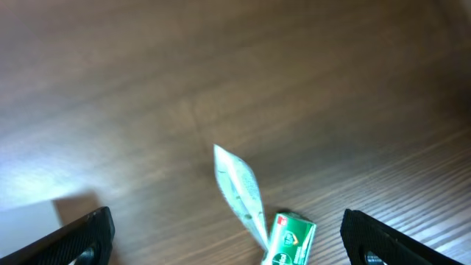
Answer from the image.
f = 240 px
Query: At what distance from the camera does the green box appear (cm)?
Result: I'd estimate 32.4 cm.
